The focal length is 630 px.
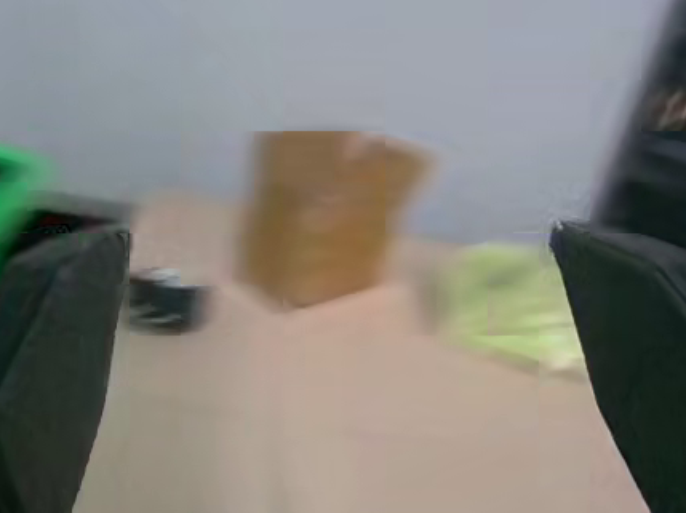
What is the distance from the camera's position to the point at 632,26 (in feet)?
2.81

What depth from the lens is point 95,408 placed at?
3.35 inches

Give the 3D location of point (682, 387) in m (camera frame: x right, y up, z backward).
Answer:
(0.037, -0.014, -0.073)

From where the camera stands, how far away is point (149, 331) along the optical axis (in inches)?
17.80

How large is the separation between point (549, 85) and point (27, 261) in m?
0.88

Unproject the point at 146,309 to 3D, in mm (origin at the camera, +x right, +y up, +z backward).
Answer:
(-142, -38, -450)

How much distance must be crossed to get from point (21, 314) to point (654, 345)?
7.2 centimetres

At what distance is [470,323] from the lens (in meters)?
0.56

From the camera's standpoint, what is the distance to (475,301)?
22.66 inches

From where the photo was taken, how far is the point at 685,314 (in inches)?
2.86

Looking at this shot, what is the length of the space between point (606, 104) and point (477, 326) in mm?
493

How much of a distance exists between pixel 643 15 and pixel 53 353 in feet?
3.14

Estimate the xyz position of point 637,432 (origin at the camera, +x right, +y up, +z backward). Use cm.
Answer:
(3.6, -2.2, -8.3)

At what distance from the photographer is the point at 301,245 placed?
510 mm

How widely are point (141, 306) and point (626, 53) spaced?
741mm

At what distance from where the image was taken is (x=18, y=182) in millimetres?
346

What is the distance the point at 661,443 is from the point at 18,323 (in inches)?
2.88

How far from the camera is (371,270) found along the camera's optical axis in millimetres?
591
